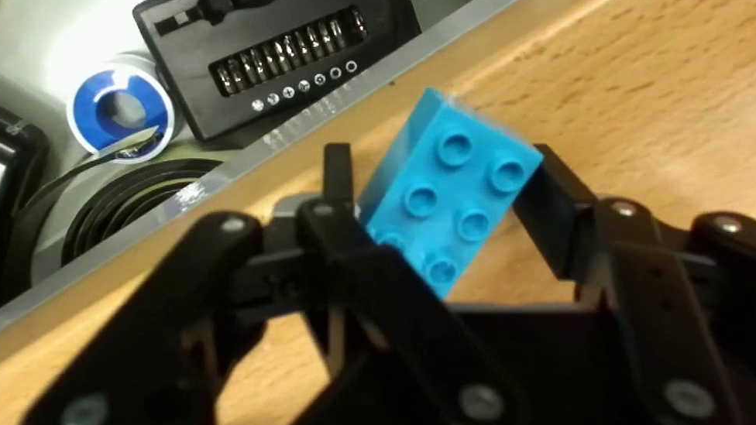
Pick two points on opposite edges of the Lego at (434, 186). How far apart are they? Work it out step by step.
Physical size ≈ 3.5 cm
Edge pixels: (386, 153), (495, 228)
Apparent size = √((495 - 386)² + (228 - 153)²) = 132 px
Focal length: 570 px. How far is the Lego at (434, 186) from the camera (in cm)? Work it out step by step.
Distance from the camera = focal length · physical size / apparent size = 570 · 3.5 / 132 = 15.1 cm
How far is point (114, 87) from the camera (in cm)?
31.7
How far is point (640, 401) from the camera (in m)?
0.070
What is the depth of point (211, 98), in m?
0.304
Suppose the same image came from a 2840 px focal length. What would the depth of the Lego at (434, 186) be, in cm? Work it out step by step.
Distance from the camera = focal length · physical size / apparent size = 2840 · 3.5 / 132 = 75.3 cm
